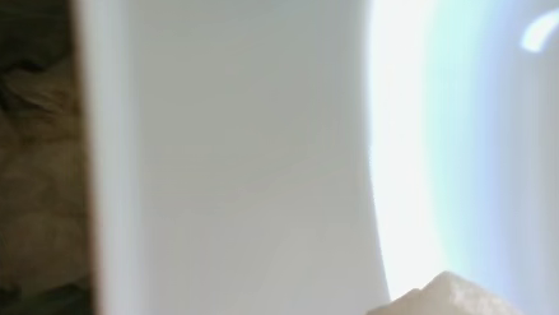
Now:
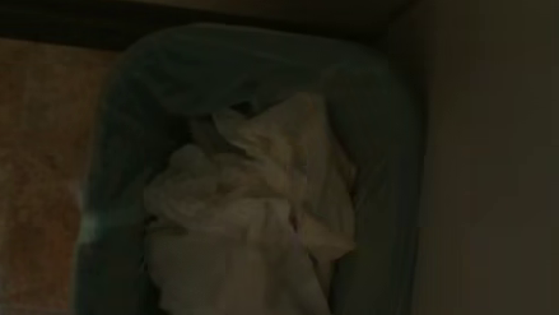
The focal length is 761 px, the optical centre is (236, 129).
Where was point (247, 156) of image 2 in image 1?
[47, 109]
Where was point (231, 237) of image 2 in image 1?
[39, 182]
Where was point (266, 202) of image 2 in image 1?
[62, 146]
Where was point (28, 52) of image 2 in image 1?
out of view
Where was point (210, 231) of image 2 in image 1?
[19, 179]
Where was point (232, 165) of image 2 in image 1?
[33, 118]
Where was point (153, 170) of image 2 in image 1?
out of view
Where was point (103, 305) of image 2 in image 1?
out of view
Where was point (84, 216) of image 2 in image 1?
out of view
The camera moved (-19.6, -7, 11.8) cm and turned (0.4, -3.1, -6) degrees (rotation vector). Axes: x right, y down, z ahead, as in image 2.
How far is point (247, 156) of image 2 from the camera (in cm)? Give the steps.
Match in image 1: (47, 109)
Lens distortion: small
With the camera's turn undone = (47, 109) rotated by (-0.4, 3.1, 6) degrees = (93, 97)
Parallax in x = 93 − 247 = -154 px
Pixels from centre = 93 − 236 = -143 px
Depth = (focal length × move right − pixels from centre × move ahead) ÷ parallax = (761 × (-19.6) − (-143) × 11.8) ÷ (-154) = (-14915.6 − (-1687.4)) ÷ (-154) = -13228.2 ÷ (-154) = 85.9 cm
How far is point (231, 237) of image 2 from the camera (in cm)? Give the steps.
Match in image 1: (39, 182)
Lens distortion: small
With the camera's turn undone = (39, 182) rotated by (-0.4, 3.1, 6) degrees = (78, 168)
Parallax in x = 78 − 231 = -153 px
Pixels from centre = 78 − 236 = -158 px
Depth = (focal length × move right − pixels from centre × move ahead) ÷ parallax = (761 × (-19.6) − (-158) × 11.8) ÷ (-153) = (-14915.6 − (-1864.4)) ÷ (-153) = -13051.2 ÷ (-153) = 85.3 cm
